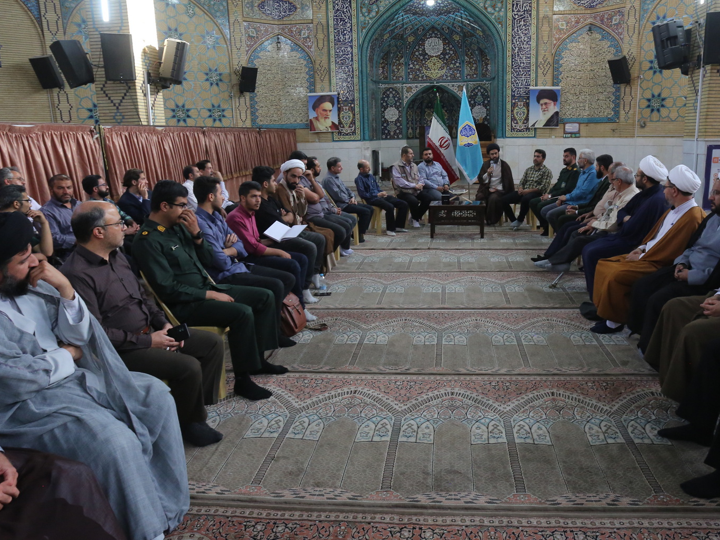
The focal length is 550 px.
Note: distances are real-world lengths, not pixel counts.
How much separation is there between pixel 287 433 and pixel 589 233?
3.27 m

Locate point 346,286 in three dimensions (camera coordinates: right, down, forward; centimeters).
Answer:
(-10, 14, 498)

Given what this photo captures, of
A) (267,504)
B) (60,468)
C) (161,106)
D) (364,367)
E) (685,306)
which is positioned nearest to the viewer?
(60,468)

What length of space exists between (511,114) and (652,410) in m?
9.49

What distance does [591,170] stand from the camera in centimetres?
582

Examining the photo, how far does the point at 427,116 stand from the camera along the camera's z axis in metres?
14.8

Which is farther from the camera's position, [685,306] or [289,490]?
[685,306]

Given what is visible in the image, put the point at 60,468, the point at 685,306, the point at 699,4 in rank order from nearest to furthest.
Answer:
the point at 60,468
the point at 685,306
the point at 699,4

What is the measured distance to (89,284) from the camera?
7.81 feet

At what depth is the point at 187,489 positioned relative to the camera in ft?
6.87

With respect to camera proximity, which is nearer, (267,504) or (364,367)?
(267,504)

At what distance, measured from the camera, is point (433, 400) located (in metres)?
2.85

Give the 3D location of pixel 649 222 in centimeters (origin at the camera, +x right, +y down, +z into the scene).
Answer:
(213, -35, 380)

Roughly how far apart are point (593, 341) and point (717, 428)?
4.65ft

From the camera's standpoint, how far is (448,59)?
13.9m

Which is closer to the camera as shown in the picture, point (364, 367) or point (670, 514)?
point (670, 514)

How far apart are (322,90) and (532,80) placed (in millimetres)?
4422

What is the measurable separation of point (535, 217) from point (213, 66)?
7.26 metres

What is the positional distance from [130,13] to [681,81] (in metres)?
8.94

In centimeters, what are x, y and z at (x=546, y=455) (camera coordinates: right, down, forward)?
(80, 79, 231)

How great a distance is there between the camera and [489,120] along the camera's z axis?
14.3 m

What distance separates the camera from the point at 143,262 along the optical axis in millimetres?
2887

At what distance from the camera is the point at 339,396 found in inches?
116
